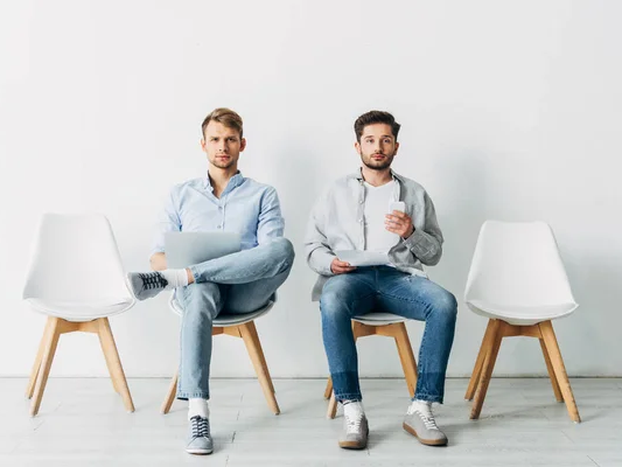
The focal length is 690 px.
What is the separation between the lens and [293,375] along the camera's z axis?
331 cm

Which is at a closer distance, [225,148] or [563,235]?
[225,148]

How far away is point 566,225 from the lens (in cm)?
334

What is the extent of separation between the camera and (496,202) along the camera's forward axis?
3.33 m

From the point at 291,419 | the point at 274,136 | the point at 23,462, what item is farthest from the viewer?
the point at 274,136

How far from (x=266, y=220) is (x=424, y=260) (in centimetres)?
66

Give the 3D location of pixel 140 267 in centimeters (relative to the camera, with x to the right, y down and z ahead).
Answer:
(-82, 17, 331)

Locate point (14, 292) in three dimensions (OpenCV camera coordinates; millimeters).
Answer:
(-1414, 281, 3297)

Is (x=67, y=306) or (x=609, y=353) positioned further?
(x=609, y=353)

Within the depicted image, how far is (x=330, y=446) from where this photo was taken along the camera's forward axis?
2.32 metres

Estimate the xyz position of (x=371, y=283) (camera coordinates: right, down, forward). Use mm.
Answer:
(235, 192, 2662)

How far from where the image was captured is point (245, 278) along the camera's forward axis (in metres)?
2.51

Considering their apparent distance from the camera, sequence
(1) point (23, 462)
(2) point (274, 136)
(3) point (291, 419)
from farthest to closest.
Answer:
(2) point (274, 136) → (3) point (291, 419) → (1) point (23, 462)

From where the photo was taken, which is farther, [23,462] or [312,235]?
[312,235]

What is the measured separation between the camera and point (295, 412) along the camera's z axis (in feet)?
8.95

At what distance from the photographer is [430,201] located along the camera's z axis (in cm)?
286

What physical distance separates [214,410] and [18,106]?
1.72m

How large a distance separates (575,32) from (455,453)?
7.01ft

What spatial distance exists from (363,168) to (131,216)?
1.17m

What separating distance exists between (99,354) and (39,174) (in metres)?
0.90

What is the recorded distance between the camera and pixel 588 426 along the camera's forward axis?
254cm

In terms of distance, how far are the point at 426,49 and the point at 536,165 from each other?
2.52ft

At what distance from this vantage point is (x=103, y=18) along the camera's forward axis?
3.26m
